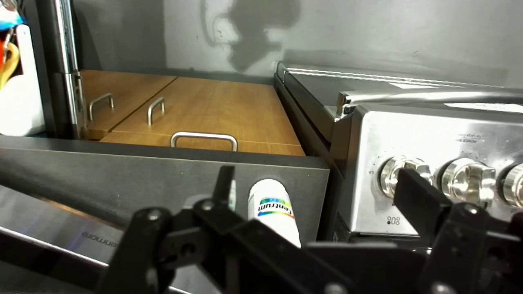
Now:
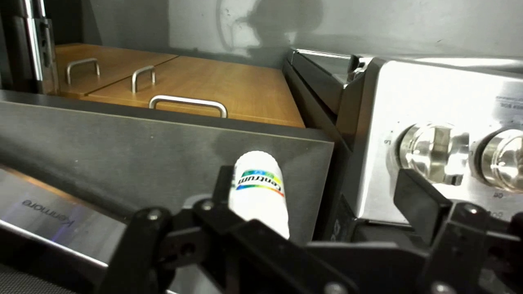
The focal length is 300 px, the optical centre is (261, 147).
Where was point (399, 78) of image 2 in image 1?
[379, 123]
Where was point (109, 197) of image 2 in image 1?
hidden
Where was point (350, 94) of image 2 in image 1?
[341, 131]
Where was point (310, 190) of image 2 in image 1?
[312, 207]
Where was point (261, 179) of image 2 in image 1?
[276, 205]
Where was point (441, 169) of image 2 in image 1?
hidden
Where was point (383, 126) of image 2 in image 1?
[368, 161]
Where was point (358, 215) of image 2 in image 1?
[352, 229]
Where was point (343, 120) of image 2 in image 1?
[335, 149]
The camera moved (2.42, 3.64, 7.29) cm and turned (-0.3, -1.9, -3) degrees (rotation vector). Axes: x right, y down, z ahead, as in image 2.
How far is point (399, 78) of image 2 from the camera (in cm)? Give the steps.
In image 1: (379, 123)
Lens distortion: small
Without the rotation = (379, 123) rotated by (0.3, 1.9, 3) degrees = (392, 128)
Parallax in y = 128 − 78 = 50 px
Pixels from centre = 128 − 147 = -19 px
Depth = (focal length × move down − pixels from centre × move ahead) / parallax = (300 × 3.64 − (-19) × 7.29) / 50 = (1092 − (-138.51)) / 50 = 1230.51 / 50 = 24.6 cm
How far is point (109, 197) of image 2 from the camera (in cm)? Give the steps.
In image 1: hidden, so can't triangulate
Depth ≈ 34.4 cm
